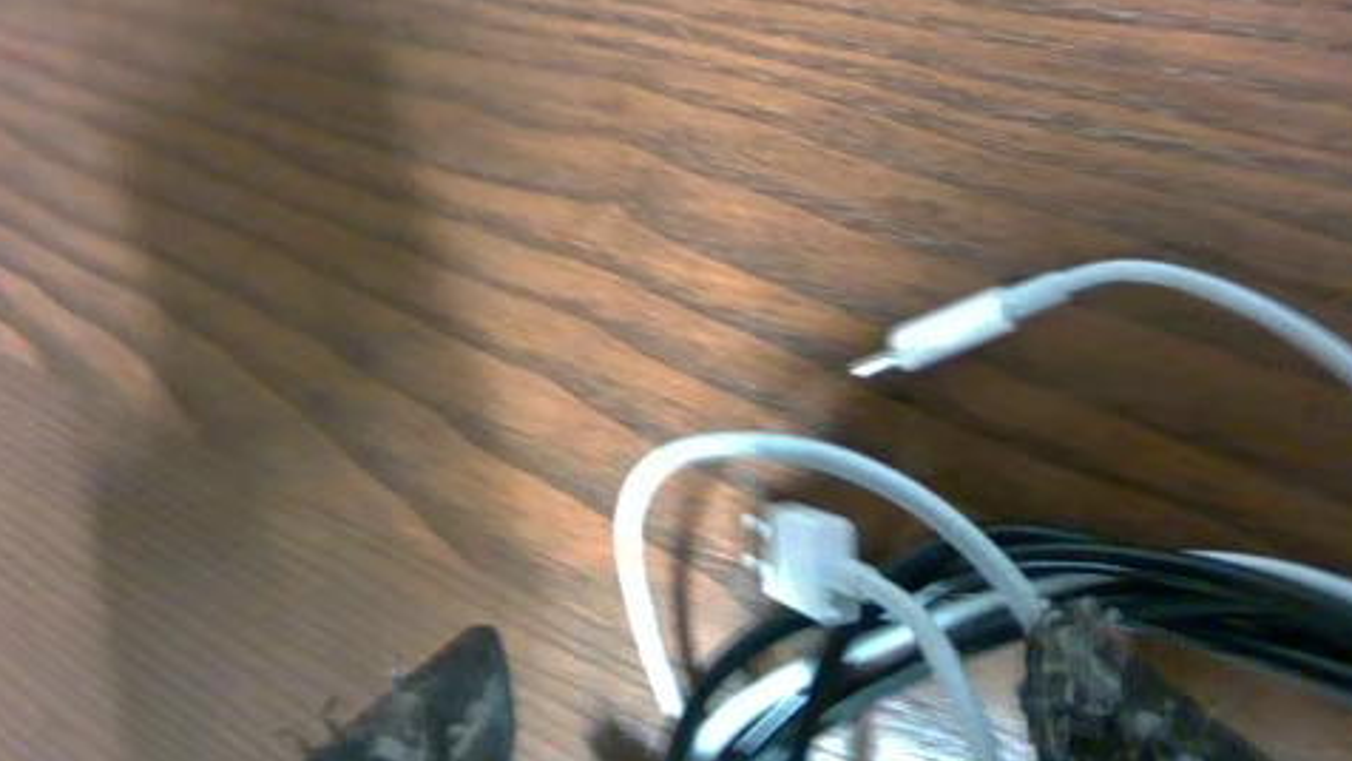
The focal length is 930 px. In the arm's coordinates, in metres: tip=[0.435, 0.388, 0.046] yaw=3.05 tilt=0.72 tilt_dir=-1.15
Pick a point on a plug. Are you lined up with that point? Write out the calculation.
Plug: at (802, 535)
Spot straight below the gripper: (868, 673)
Error right in the picture ≈ -0.010 m
Error up in the picture ≈ 0.020 m
Picture right, in the arm's axes = (cos(yaw), sin(yaw)) = (cos(3.05), sin(3.05)) = (-0.996, 0.091)
Picture up, in the arm's axes = (-sin(yaw), cos(yaw)) = (-0.091, -0.996)
Move = error right × picture right + error up × picture up = -0.010 × (-0.996, 0.091) + 0.020 × (-0.091, -0.996) = (0.008, -0.021) m
Target = tip + move = (0.435, 0.388) + (0.008, -0.021) = (0.443, 0.367) m
Length of the move = √(0.008² + (-0.021)²) = 0.022 m
Lined up (within 0.02 m)? 0.022 ≥ 0.02, so no
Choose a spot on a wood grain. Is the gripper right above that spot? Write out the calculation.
Wood grain: at (404, 188)
Spot straight below the gripper: (868, 673)
Error right in the picture ≈ -0.094 m
Error up in the picture ≈ 0.090 m
Picture right, in the arm's axes = (cos(yaw), sin(yaw)) = (cos(3.05), sin(3.05)) = (-0.996, 0.091)
Picture up, in the arm's axes = (-sin(yaw), cos(yaw)) = (-0.091, -0.996)
Move = error right × picture right + error up × picture up = -0.094 × (-0.996, 0.091) + 0.090 × (-0.091, -0.996) = (0.085, -0.098) m
Target = tip + move = (0.435, 0.388) + (0.085, -0.098) = (0.520, 0.290) m
Length of the move = √(0.085² + (-0.098)²) = 0.130 m
Lined up (within 0.02 m)? 0.130 ≥ 0.02, so no
